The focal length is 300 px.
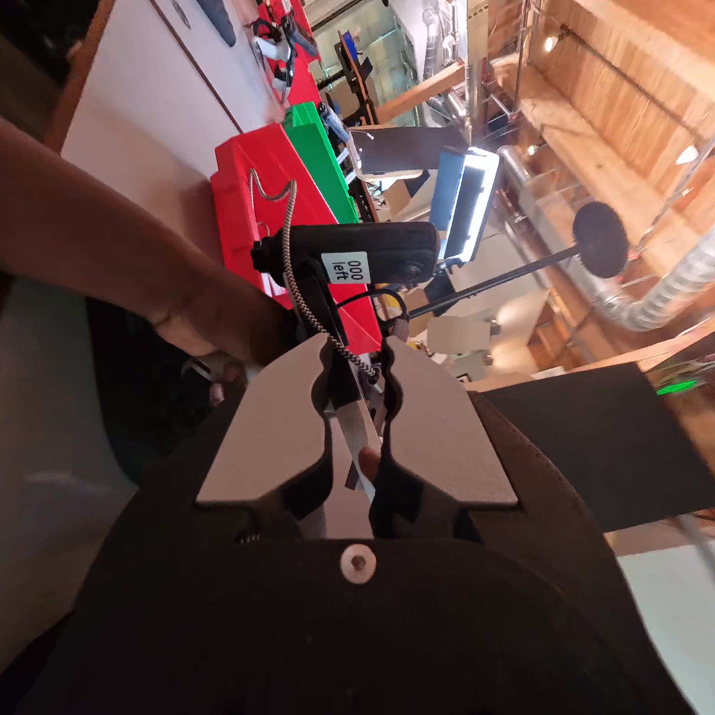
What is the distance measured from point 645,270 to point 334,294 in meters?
4.185

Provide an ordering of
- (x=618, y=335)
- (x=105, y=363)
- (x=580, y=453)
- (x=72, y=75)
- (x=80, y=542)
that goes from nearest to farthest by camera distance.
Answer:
(x=80, y=542) < (x=105, y=363) < (x=72, y=75) < (x=580, y=453) < (x=618, y=335)

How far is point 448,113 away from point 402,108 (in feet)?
2.882

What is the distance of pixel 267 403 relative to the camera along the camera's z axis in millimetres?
88

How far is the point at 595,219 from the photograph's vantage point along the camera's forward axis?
1538 mm

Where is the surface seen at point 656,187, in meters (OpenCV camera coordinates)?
(2.897, -1.651, 2.908)

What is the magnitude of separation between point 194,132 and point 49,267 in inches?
12.78

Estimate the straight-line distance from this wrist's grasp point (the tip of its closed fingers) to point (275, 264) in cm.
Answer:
10.0

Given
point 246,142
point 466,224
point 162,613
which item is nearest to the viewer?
point 162,613

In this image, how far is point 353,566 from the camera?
0.172 ft

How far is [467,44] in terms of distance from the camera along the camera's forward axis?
3.799 metres

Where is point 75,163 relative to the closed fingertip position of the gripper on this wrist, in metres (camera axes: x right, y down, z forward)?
(-0.186, -0.121, 0.054)

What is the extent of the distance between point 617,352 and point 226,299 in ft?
17.279

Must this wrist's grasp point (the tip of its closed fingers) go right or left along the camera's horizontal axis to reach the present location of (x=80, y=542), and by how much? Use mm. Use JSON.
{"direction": "left", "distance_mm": 126}

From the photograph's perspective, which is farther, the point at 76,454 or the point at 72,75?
the point at 72,75

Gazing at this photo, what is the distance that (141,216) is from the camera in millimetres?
153

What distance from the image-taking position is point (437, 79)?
14.772 feet

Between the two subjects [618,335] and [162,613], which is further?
[618,335]

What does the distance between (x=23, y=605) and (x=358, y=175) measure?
1.166m

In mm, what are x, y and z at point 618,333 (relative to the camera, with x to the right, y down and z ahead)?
(3281, -307, 3773)

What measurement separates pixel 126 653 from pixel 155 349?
7.07 inches

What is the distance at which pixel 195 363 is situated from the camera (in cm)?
20.4

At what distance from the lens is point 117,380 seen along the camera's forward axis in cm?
16.5

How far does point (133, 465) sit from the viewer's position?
16.3 cm

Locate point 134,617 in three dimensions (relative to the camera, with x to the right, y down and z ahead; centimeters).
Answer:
(-3.2, 3.8, 4.4)

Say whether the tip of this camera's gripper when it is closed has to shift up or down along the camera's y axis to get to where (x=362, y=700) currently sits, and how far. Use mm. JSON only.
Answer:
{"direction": "down", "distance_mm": 51}

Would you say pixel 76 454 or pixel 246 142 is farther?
pixel 246 142
